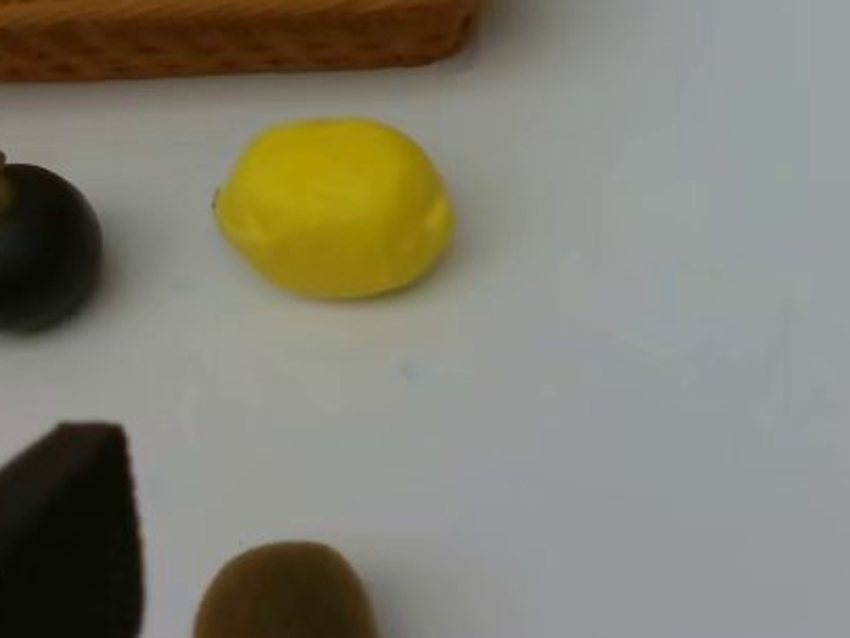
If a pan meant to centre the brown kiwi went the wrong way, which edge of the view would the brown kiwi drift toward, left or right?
left
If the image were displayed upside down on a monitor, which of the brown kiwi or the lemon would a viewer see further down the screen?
the lemon
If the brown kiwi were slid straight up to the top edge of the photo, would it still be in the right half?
no
